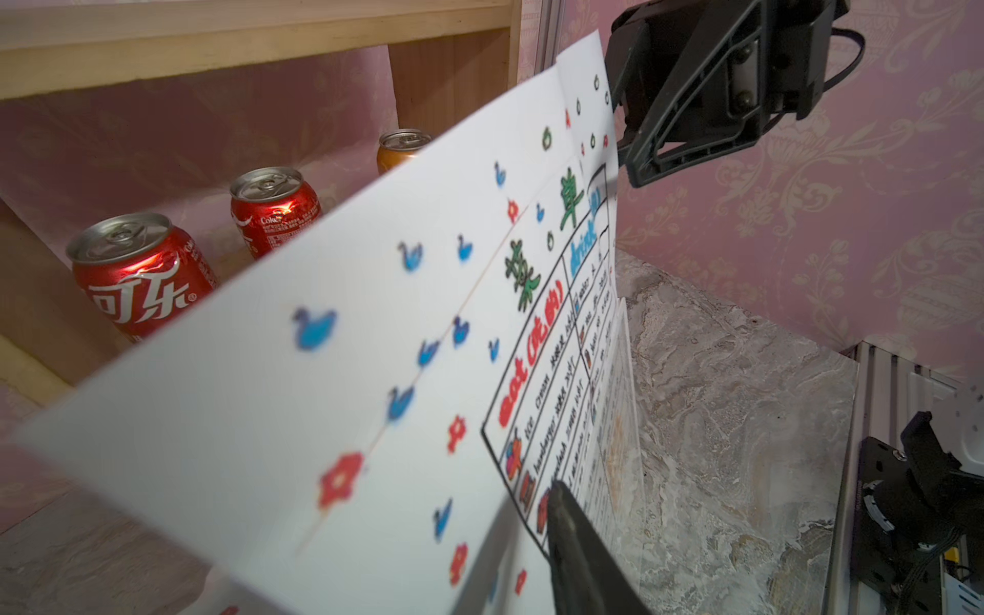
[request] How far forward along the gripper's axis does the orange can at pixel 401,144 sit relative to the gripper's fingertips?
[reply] About 30.7 centimeters
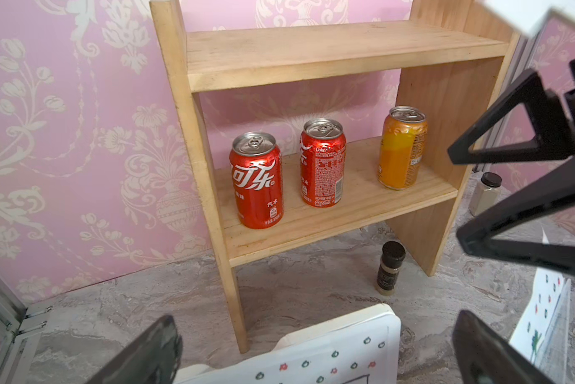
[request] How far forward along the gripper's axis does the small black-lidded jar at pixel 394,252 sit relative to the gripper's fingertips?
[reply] About 32.3 centimeters
